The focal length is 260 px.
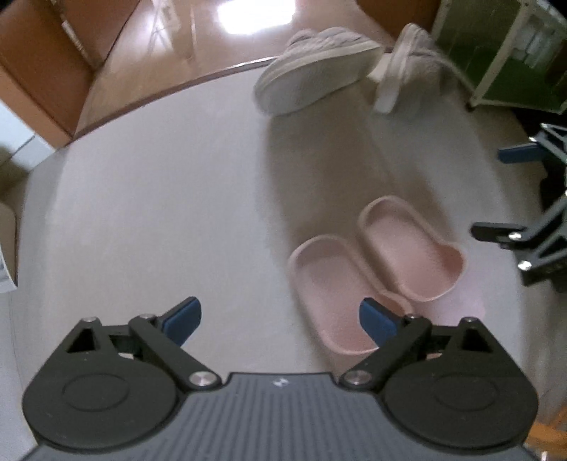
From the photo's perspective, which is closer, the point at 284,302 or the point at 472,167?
the point at 284,302

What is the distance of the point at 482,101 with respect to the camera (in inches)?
14.90

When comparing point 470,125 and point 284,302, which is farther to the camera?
point 470,125

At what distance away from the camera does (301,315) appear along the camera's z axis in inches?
11.97

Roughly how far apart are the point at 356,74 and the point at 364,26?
285 mm

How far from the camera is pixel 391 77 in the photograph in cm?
31.4

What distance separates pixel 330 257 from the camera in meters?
0.321

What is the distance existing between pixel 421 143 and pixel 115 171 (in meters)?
0.511

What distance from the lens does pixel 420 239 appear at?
0.327 metres

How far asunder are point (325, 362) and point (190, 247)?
0.731 ft

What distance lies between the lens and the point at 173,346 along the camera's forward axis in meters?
0.073

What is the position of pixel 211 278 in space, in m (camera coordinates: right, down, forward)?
(-0.093, 0.048, 0.316)

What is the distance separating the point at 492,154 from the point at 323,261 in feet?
1.340

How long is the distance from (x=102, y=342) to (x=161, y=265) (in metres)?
0.270

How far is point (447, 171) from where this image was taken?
0.358 metres

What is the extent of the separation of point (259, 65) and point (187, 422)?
54.0 centimetres

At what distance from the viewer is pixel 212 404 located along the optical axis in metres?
0.051

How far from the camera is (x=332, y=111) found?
1.271ft

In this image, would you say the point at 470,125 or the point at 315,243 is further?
the point at 470,125

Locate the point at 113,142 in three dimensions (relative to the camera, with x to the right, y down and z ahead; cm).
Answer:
(-31.7, -18.0, 38.2)

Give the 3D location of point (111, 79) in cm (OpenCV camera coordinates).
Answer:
(-42.9, -39.5, 44.6)
